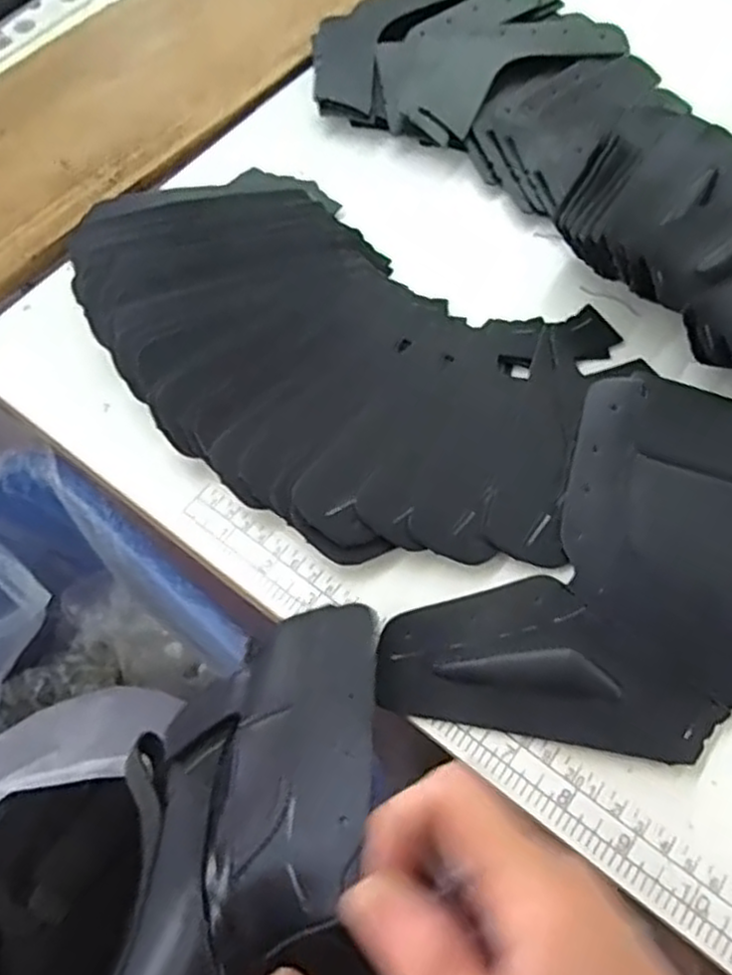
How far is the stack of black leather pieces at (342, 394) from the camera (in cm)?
36.0
